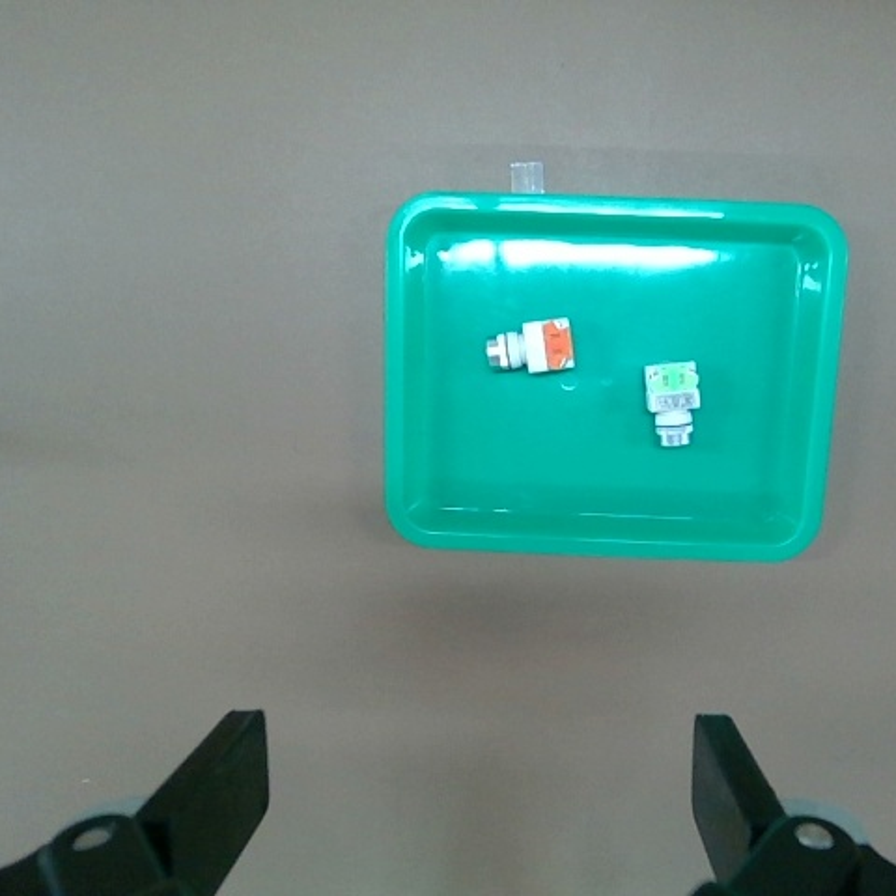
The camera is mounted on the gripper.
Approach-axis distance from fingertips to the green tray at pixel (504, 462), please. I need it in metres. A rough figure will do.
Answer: Around 0.42 metres
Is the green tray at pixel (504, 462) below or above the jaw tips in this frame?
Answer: Above
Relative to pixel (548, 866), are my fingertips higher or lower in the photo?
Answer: Higher
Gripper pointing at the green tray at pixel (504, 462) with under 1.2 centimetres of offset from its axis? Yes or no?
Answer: No
